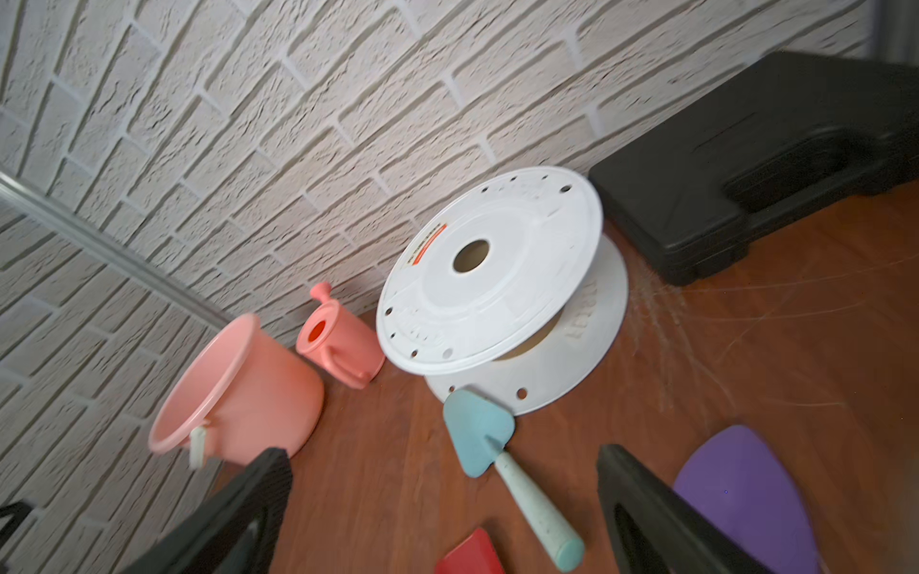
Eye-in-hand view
gap between jaw tips and the pink watering can at x=336, y=341? Answer: 43.7 cm
Which way should I jog the tool to line it up with the pale teal trowel at x=480, y=423, left or right? Answer: right
how far ahead along the gripper direction is the pale teal trowel at x=480, y=423 Answer: 19.6 cm
